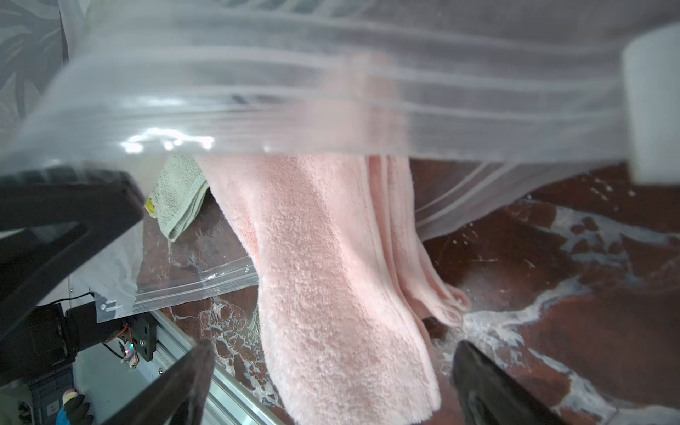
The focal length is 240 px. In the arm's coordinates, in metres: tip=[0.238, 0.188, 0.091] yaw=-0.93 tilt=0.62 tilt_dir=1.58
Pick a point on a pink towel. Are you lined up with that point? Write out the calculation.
Pink towel: at (319, 213)
Spot straight below the gripper: (374, 303)
Offset right in the picture ~ -0.039 m
Offset up in the picture ~ 0.044 m
Picture right, in the arm's axes = (cos(yaw), sin(yaw)) = (cos(-0.93), sin(-0.93)) = (0.598, -0.802)
Picture up, in the arm's axes = (-sin(yaw), cos(yaw)) = (0.802, 0.598)
Move = offset right * picture right + offset up * picture up = -0.039 * (0.598, -0.802) + 0.044 * (0.802, 0.598) = (0.012, 0.058) m
Target = tip + move = (0.238, 0.188) + (0.012, 0.058) = (0.250, 0.246) m
Distance to move = sqrt(0.012**2 + 0.058**2) = 0.059 m
Lined up (within 0.02 m)? 0.059 >= 0.02, so no
